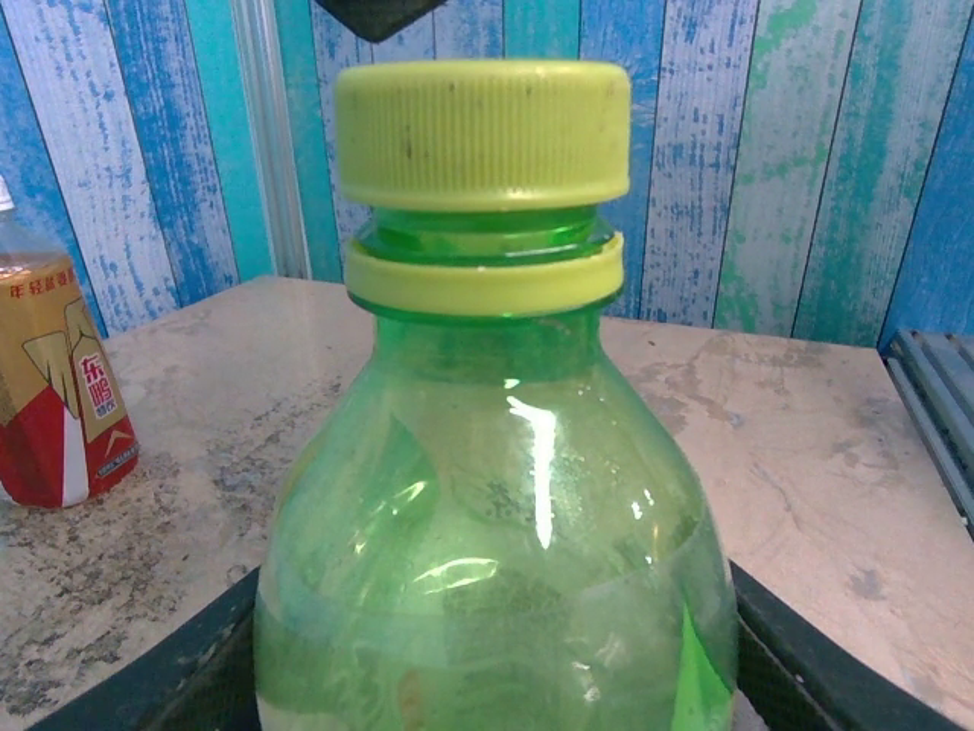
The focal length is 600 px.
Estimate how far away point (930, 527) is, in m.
0.325
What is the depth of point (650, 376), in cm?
49.8
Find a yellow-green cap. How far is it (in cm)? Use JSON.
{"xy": [437, 136], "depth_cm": 6.0}
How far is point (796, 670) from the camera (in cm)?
6.2
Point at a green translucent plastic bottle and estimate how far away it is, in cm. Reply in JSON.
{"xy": [495, 559], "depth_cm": 6.4}
